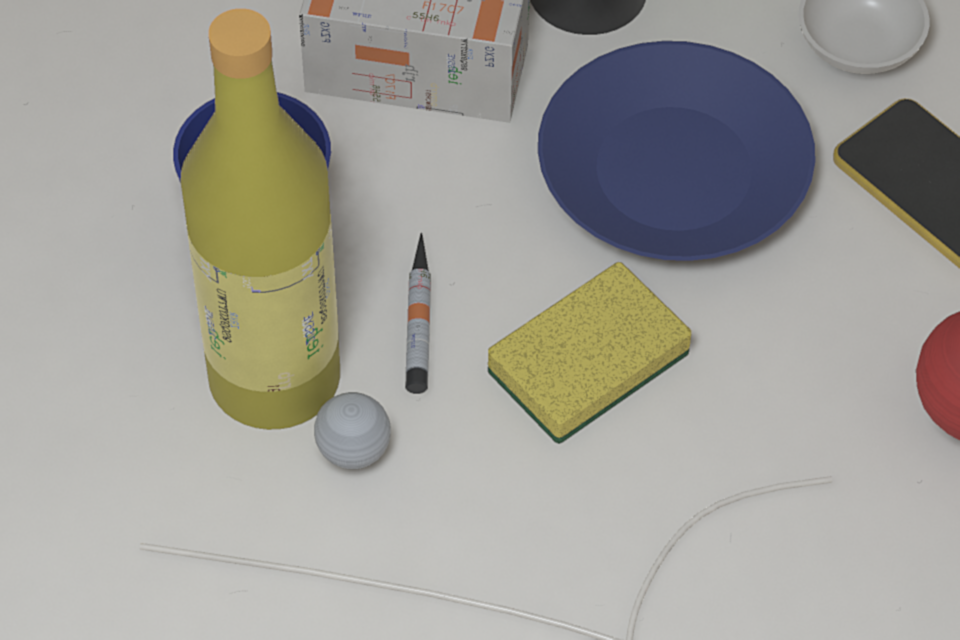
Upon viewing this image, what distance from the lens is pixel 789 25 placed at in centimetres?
170.8

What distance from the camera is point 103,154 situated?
1.647 metres

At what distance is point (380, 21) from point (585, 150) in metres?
0.146

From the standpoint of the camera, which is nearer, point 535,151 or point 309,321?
point 309,321

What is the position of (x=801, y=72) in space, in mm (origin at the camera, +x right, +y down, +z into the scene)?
(199, -153, 1686)

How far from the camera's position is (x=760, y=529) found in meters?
1.503

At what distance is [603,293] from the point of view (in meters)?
1.562

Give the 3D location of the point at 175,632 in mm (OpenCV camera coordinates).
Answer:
(-164, 168, 1465)

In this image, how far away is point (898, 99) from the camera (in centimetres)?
167.5

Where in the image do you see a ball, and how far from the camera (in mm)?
[352,430], 1491 mm

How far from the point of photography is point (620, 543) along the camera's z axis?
4.913ft

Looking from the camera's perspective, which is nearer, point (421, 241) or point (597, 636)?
point (597, 636)

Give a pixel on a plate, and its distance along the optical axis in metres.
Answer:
[676,150], 1.646 metres

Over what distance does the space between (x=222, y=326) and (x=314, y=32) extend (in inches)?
9.53

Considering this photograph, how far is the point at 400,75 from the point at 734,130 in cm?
20.6

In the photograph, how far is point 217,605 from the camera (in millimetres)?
1474

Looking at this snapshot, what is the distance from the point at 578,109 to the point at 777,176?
0.418 ft

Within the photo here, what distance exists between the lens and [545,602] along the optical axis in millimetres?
1477
